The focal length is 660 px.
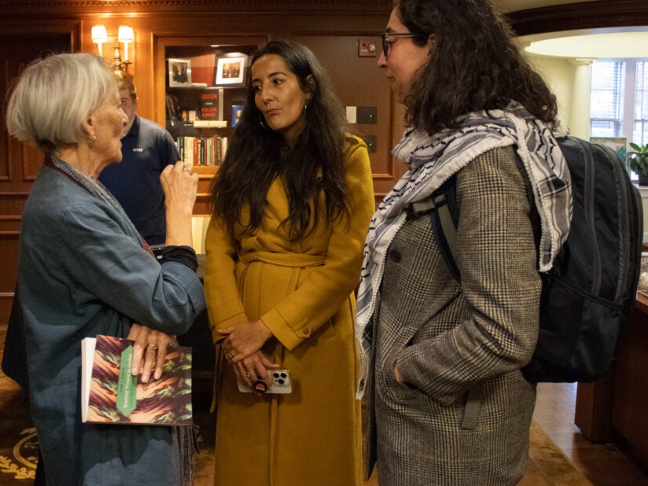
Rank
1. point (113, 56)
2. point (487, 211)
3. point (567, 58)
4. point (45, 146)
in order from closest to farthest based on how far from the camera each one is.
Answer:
point (487, 211) → point (45, 146) → point (113, 56) → point (567, 58)

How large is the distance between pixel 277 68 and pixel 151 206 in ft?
5.32

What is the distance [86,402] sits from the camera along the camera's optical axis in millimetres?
1254

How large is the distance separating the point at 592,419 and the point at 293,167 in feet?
7.34

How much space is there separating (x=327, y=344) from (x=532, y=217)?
3.08 feet

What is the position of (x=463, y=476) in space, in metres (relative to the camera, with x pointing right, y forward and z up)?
(0.25, 1.19, -0.42)

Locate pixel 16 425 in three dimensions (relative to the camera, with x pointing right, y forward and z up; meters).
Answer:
(-1.57, 3.36, -0.93)

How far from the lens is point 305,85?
1961 mm

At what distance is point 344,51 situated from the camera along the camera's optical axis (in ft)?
16.9

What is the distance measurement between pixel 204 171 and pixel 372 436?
415 cm

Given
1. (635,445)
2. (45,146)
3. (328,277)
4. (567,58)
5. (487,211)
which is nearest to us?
(487,211)

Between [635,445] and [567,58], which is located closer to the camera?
[635,445]

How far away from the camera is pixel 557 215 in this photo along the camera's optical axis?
1.07 meters

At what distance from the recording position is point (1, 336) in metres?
5.03

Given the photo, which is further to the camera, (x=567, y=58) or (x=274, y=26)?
(x=567, y=58)

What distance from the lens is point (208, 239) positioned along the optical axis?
199 cm

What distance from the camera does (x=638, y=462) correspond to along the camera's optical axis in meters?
3.06

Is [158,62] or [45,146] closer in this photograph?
[45,146]

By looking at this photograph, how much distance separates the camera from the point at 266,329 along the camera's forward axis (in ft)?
5.92

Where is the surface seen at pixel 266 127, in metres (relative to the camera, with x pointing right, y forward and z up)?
(-0.18, 2.01, 0.35)

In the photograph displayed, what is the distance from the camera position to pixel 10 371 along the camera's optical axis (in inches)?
86.3

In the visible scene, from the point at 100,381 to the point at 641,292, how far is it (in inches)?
95.7

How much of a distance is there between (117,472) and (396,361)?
0.61 meters
